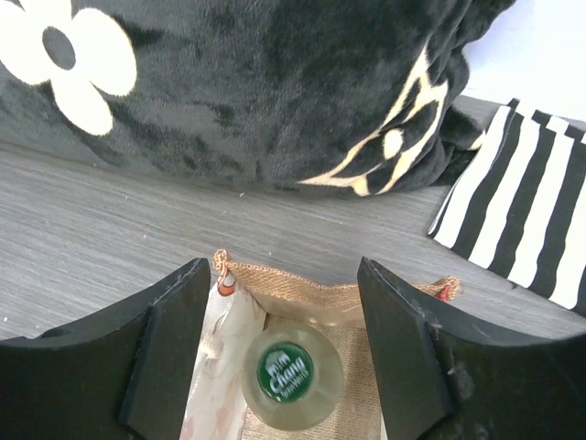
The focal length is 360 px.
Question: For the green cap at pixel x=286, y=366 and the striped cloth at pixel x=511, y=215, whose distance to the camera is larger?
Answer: The striped cloth.

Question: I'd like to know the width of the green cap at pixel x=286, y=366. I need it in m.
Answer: 0.026 meters.

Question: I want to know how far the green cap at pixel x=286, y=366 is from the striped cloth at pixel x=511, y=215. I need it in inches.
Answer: 11.9 inches.

